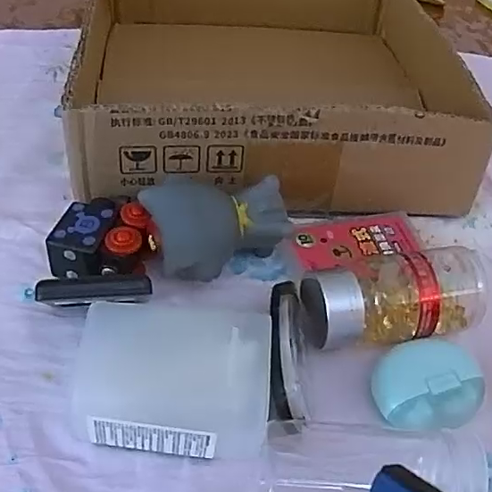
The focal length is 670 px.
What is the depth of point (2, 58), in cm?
51.5
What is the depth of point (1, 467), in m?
0.289
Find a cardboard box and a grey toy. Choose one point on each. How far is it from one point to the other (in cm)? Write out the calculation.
Cardboard box: at (233, 72), depth ≈ 48.2 cm
Grey toy: at (204, 226), depth ≈ 33.6 cm
Difference across the image ≈ 14.3 cm
Depth difference = 48.2 - 33.6 = 14.6 cm
Straight-line distance = √(difference across the image² + depth difference²) = √(14.3² + 14.6²) = 20.4 cm
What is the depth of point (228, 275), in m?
0.364
